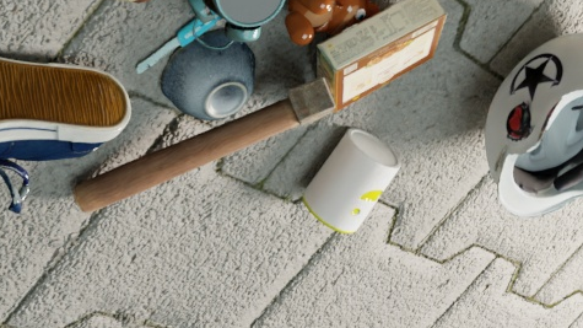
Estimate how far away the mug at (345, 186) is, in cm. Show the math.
Opposite edges: (380, 139), (322, 223)
Actual size ≈ 12.7 cm
Size in the image = √((380 - 322)² + (223 - 139)²) = 102 px
Focal length ≈ 1130 px
Distance from the camera = focal length · actual size / size in the image = 1130 · 12.7 / 102 = 140.7 cm
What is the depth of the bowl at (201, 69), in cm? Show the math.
Opposite edges: (160, 76), (255, 76)
Actual size ≈ 10.2 cm
Size in the image = 255 - 160 = 95 px
Distance from the camera = focal length · actual size / size in the image = 1130 · 10.2 / 95 = 121.3 cm
